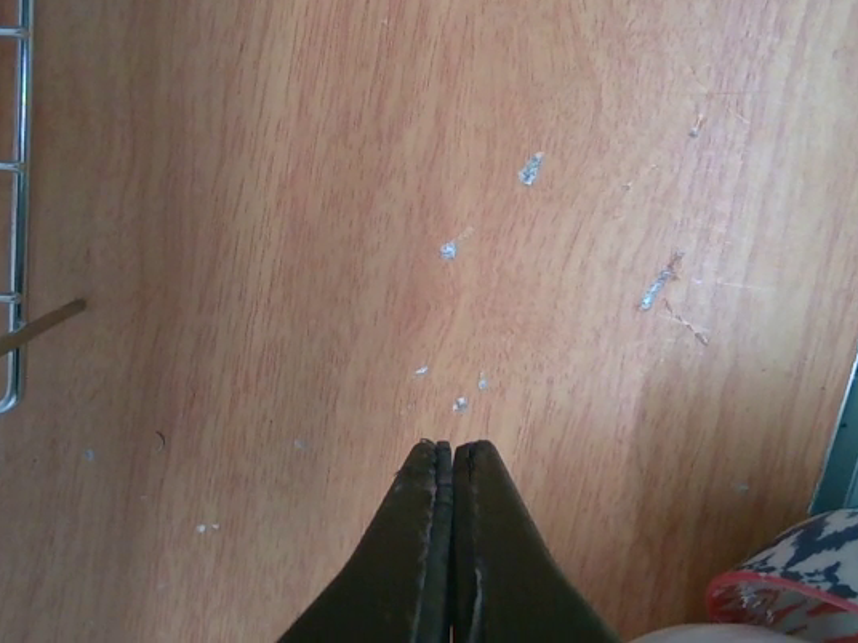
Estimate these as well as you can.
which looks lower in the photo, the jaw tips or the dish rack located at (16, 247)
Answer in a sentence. The jaw tips are lower in the photo.
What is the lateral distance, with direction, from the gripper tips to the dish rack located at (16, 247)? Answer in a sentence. Lining my fingers up with the dish rack located at (16, 247) takes a sideways move of 4.6 in to the left.
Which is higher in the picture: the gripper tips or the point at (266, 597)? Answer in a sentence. In the picture, the gripper tips appear higher than the point at (266, 597).
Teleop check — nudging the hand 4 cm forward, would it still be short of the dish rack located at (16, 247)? yes
